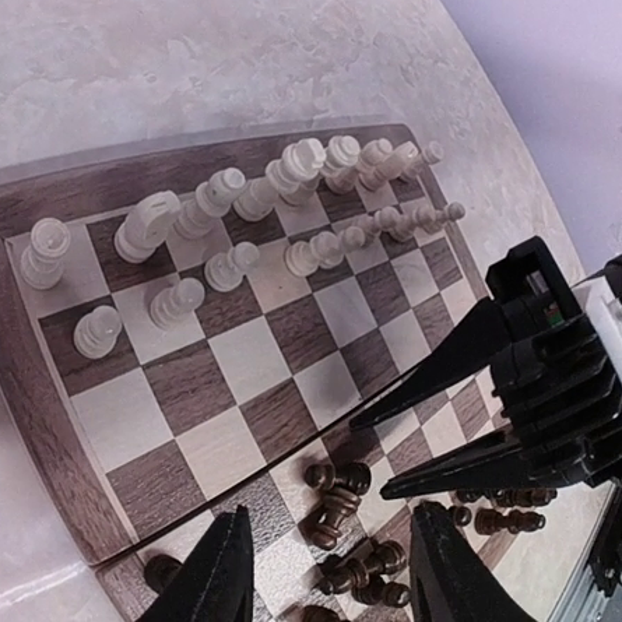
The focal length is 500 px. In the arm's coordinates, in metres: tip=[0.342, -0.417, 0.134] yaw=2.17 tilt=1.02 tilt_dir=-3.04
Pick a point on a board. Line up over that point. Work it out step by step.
Board: pixel (25, 327)
Going straight down, the gripper lands at: (171, 507)
Error right in the image ≈ -0.061 m
Error up in the image ≈ 0.058 m
Image right, in the arm's axes = (cos(yaw), sin(yaw)) = (cos(2.17), sin(2.17)) = (-0.564, 0.826)
Image up, in the arm's axes = (-sin(yaw), cos(yaw)) = (-0.826, -0.564)
Move = error right × image right + error up × image up = -0.061 × (-0.564, 0.826) + 0.058 × (-0.826, -0.564) = (-0.014, -0.083) m
Goal = tip + move = (0.342, -0.417) + (-0.014, -0.083) = (0.328, -0.500) m
Distance to move = √((-0.014)² + (-0.083)²) = 0.084 m
Lined up before moving (within 0.02 m)? 0.084 ≥ 0.02, so no
